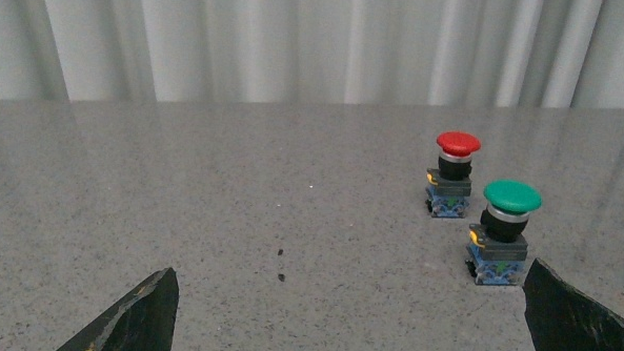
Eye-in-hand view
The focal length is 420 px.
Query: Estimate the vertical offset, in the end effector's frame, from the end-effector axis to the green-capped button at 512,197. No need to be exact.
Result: 8 centimeters down.
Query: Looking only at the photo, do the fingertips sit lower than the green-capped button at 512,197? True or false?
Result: True.
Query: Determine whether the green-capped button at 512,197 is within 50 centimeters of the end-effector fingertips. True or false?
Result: True.
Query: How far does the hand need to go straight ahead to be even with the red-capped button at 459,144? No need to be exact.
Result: 26 centimeters.
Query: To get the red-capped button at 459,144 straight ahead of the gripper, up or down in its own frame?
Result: Down.
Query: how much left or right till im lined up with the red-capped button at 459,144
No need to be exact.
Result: 13 centimeters right.
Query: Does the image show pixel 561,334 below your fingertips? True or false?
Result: True.
